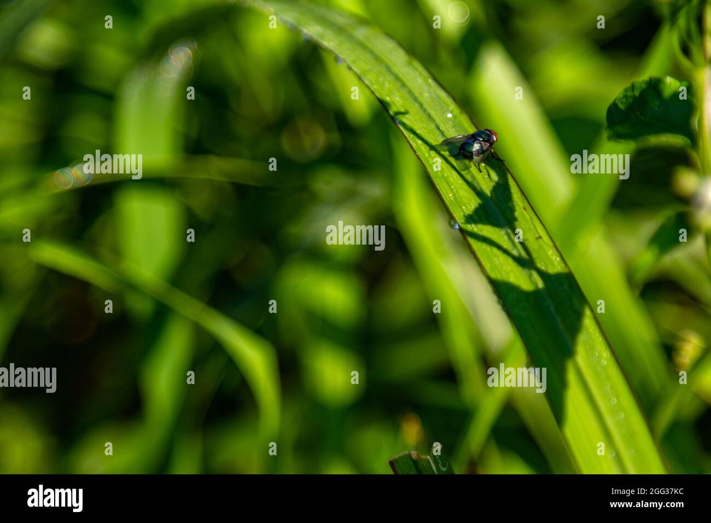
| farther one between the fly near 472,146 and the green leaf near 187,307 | green leaf |
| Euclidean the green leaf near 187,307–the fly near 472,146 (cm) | 7.4 |
